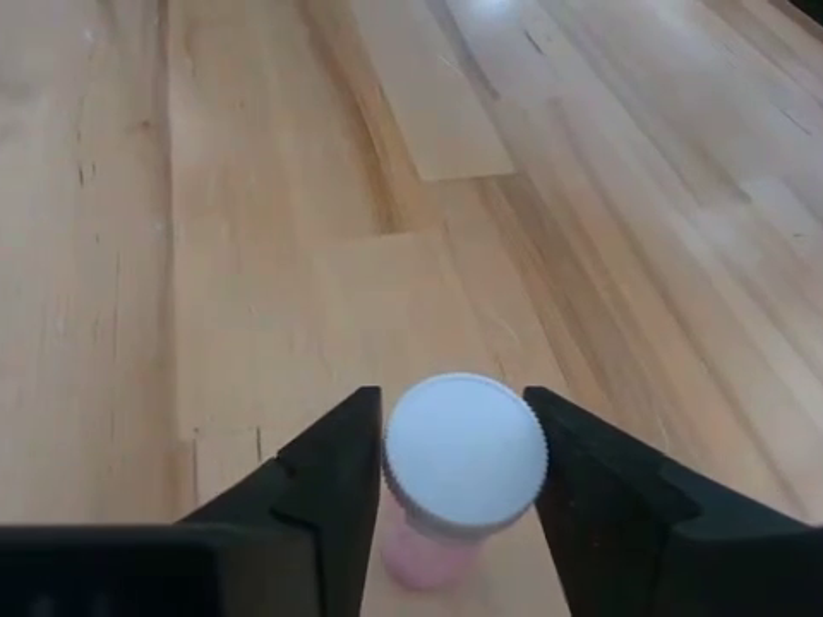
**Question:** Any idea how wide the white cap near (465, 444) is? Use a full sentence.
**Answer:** The white cap near (465, 444) has a width of 2.5cm.

